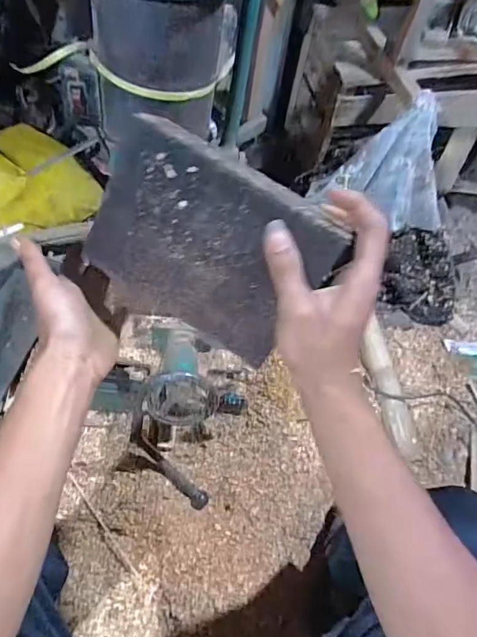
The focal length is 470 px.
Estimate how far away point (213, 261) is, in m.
0.36
